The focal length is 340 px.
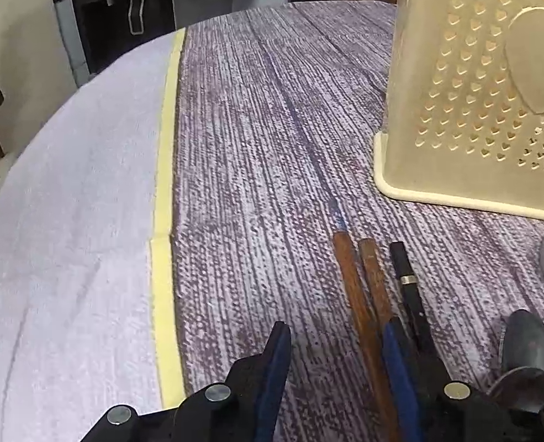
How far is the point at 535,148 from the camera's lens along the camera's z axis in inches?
4.95

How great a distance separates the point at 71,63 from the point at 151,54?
0.611 meters

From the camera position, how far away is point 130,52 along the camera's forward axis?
0.357 m

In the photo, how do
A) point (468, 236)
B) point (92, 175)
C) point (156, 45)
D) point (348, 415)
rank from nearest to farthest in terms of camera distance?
point (348, 415) → point (468, 236) → point (92, 175) → point (156, 45)

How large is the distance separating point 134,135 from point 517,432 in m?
0.264

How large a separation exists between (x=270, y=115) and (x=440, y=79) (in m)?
0.136

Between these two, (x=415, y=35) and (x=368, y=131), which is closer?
(x=415, y=35)

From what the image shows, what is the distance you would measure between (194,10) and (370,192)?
2.330ft

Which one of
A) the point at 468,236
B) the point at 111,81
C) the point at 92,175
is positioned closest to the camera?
the point at 468,236

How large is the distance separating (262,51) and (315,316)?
0.276 m

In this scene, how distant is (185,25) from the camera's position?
66.0cm

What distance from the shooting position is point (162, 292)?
0.148 meters

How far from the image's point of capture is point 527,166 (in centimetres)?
13.5

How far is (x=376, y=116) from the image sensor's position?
0.225 m

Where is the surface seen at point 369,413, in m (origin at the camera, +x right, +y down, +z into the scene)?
(0.033, 0.071, 0.106)

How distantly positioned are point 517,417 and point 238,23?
0.468m

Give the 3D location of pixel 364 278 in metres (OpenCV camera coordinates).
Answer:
(0.040, 0.026, 0.144)

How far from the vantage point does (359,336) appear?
0.127 metres

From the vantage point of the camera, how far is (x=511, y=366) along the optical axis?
95mm

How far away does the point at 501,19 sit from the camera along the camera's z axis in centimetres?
8.7

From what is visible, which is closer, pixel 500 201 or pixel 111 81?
pixel 500 201

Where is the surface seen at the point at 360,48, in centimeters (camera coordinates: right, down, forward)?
(8.5, -18.2, 31.4)

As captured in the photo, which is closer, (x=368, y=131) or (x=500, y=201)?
(x=500, y=201)
